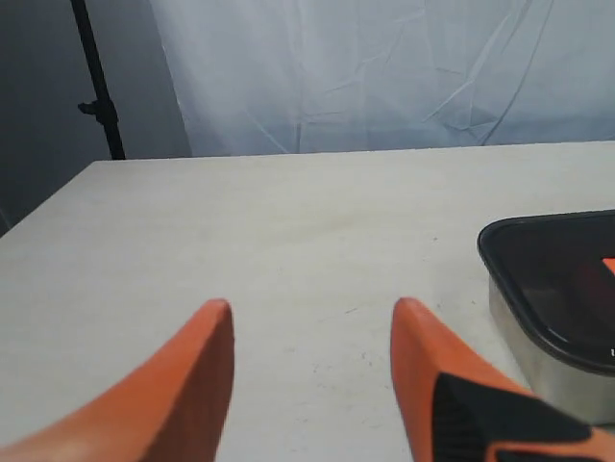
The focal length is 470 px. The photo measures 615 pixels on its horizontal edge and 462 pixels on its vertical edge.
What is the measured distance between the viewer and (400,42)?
2.245ft

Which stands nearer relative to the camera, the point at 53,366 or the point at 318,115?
the point at 53,366

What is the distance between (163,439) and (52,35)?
91.0 centimetres

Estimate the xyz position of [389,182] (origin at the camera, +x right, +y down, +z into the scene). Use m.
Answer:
(0.107, -0.035, 0.607)

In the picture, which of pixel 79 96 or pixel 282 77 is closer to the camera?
pixel 282 77

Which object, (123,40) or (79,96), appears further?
(79,96)

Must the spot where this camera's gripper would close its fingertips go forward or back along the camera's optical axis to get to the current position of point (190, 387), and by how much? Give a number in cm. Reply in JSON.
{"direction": "back", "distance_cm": 3.6}

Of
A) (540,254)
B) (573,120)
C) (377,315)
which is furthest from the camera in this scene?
(573,120)

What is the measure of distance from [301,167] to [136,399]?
1.982 feet

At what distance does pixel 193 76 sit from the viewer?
75.4 centimetres

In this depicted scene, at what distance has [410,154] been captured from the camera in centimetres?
67.9

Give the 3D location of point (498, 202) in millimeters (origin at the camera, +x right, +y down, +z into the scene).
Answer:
(219, -8, 542)

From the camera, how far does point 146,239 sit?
0.535 m

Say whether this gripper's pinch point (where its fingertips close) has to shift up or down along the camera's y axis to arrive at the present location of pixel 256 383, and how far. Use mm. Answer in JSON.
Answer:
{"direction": "down", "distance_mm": 95}

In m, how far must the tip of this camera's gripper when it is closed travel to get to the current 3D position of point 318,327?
0.279

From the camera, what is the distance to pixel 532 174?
593mm

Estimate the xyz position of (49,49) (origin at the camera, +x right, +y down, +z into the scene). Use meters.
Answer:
(-0.443, -0.276, 0.826)

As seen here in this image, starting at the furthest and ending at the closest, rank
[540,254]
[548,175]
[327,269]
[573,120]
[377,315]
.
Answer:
[573,120] > [548,175] > [327,269] > [377,315] > [540,254]

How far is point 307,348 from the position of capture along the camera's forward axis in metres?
0.371

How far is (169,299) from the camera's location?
0.437 m

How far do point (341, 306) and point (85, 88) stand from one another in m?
0.683

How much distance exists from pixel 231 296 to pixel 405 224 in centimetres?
20.6

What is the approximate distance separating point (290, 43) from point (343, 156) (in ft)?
0.610

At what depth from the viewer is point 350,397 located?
1.082ft

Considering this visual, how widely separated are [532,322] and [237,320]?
0.752 ft

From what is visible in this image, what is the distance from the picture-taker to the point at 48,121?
0.903 m

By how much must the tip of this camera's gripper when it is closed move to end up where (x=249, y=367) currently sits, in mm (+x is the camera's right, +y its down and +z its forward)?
(-45, 87, 240)
